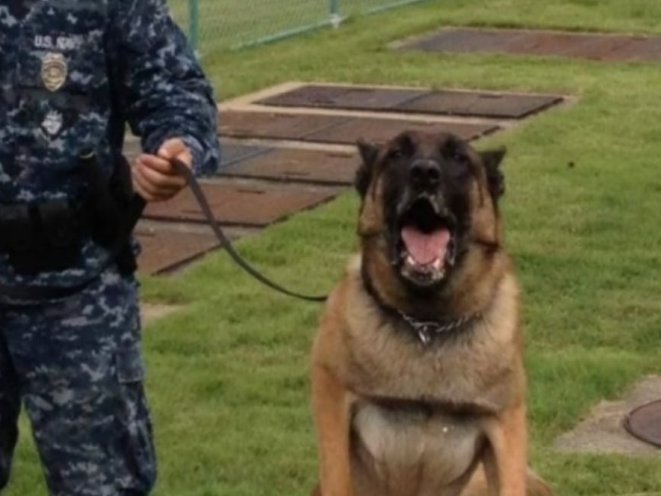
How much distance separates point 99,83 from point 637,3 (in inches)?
616

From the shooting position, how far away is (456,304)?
234 inches

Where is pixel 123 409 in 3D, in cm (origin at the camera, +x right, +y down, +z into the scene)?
(-47, 36, 504)

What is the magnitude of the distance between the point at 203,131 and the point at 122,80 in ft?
0.73

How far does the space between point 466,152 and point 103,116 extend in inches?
46.8

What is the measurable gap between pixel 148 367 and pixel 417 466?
2503 millimetres

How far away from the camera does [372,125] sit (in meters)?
13.9

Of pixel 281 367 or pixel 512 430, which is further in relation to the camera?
pixel 281 367

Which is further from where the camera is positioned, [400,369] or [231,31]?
[231,31]

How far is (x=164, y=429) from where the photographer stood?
7560 mm

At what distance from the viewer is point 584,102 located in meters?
14.6

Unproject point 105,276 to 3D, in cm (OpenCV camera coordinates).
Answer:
(-51, 6, 504)

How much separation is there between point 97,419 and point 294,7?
14.7 metres

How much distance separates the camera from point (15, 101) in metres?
4.89

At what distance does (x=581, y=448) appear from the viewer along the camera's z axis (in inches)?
292

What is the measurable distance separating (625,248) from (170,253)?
2.09 meters

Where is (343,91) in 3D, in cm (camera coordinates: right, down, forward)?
(9, -108, 1531)

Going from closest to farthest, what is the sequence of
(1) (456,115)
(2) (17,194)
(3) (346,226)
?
(2) (17,194) → (3) (346,226) → (1) (456,115)

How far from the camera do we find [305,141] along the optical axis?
13.4 m

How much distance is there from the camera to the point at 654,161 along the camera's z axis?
40.6 feet

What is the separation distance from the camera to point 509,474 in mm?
5851

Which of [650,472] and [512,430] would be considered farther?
[650,472]

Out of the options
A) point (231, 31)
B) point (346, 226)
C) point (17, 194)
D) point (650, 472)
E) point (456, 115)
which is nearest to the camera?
point (17, 194)
